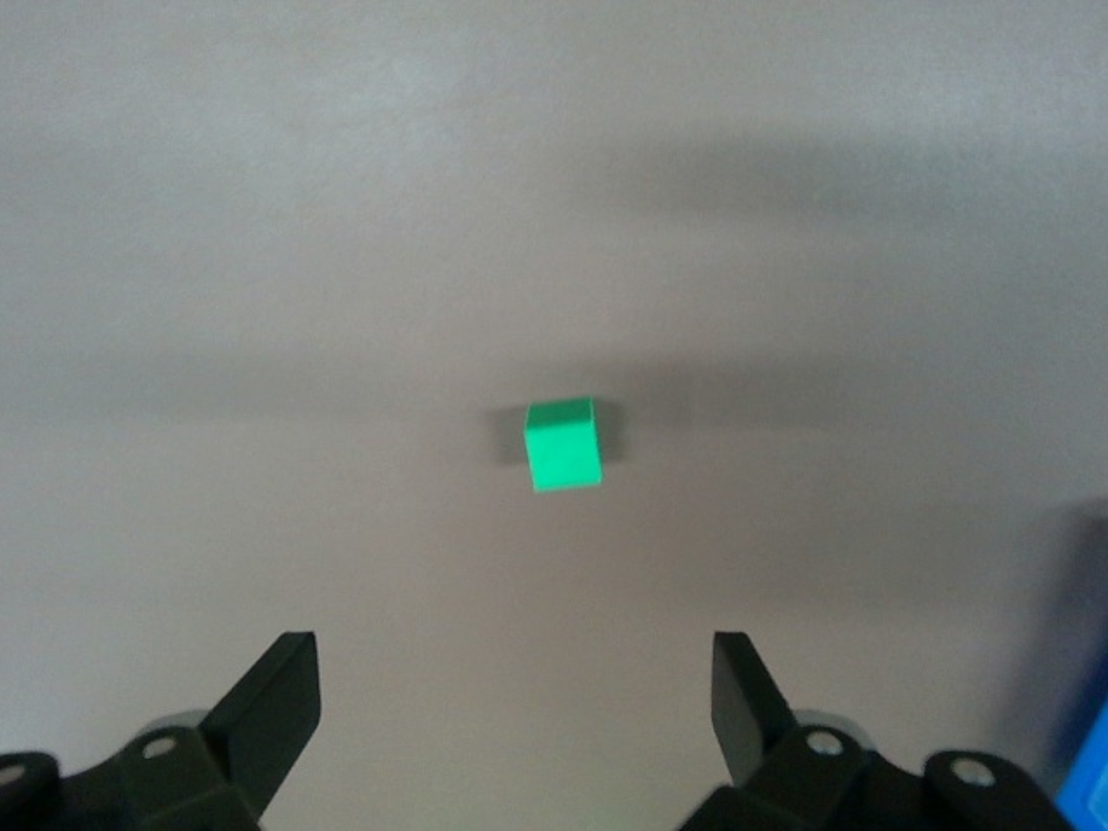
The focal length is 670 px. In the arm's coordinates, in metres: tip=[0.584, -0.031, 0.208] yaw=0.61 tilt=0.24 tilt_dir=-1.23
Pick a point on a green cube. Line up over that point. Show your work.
Green cube: at (560, 433)
Spot straight below the gripper: (558, 446)
Offset right in the picture ≈ 0.002 m
Offset up in the picture ≈ 0.007 m
Picture right, in the arm's axes = (cos(yaw), sin(yaw)) = (cos(0.61), sin(0.61)) = (0.820, 0.573)
Picture up, in the arm's axes = (-sin(yaw), cos(yaw)) = (-0.573, 0.820)
Move = offset right × picture right + offset up × picture up = 0.002 × (0.820, 0.573) + 0.007 × (-0.573, 0.820) = (-0.002, 0.007) m
Target = tip + move = (0.584, -0.031) + (-0.002, 0.007) = (0.582, -0.024) m
Distance to move = √((-0.002)² + 0.007²) = 0.007 m
Lined up to begin with (within 0.02 m)? 0.007 < 0.02, so yes
